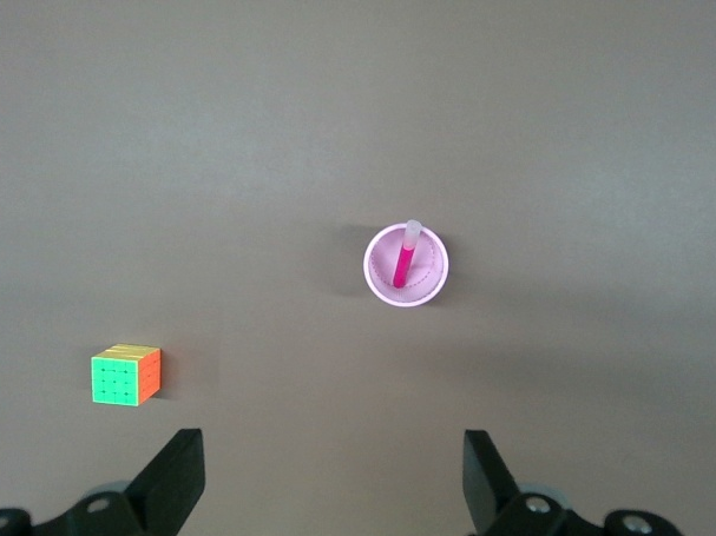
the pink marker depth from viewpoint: 46.9 centimetres
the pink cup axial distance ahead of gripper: 42.1 centimetres
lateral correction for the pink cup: right
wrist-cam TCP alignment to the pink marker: right: 6.1 centimetres, up: 9.5 centimetres
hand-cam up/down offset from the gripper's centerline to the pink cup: up: 5.0 centimetres
